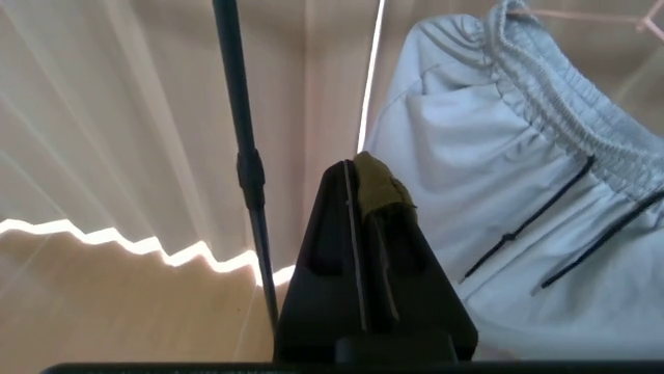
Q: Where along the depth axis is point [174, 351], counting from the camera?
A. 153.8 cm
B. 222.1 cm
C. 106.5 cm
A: C.
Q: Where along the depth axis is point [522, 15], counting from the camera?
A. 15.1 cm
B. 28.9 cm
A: B.
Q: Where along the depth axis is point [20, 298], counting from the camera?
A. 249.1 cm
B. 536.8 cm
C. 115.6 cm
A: C.
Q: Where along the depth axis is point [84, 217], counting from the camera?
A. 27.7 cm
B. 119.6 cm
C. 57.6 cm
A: B.
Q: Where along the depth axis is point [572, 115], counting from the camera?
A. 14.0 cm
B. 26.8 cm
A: B.
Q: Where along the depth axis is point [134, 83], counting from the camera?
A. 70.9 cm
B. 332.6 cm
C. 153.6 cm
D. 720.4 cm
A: A.
